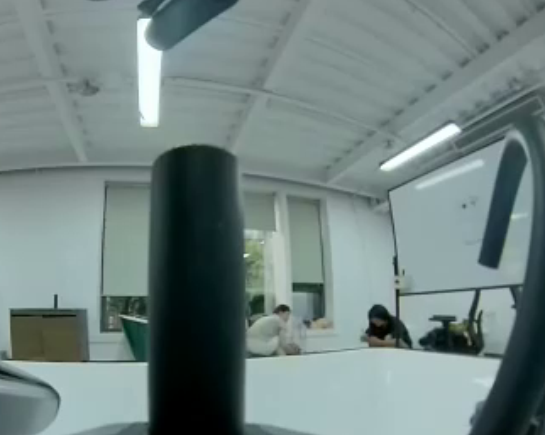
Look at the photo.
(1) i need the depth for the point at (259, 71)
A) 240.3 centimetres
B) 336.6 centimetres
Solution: A) 240.3 centimetres
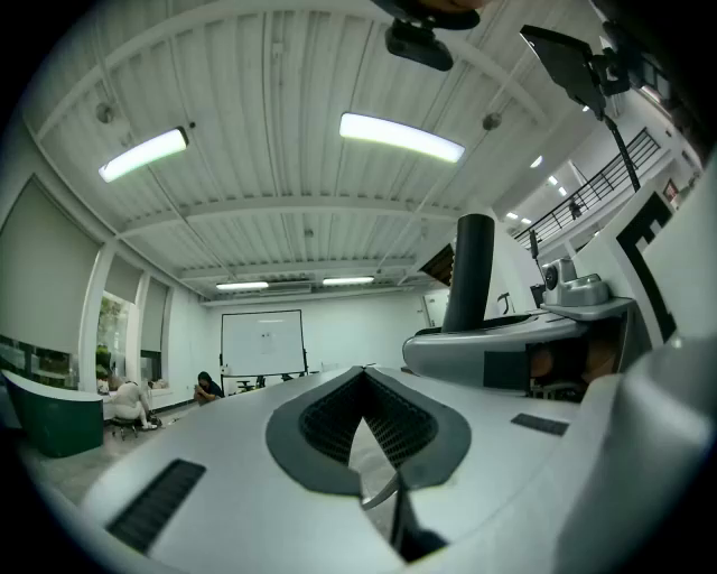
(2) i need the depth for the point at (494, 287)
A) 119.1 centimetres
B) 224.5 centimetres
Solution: B) 224.5 centimetres
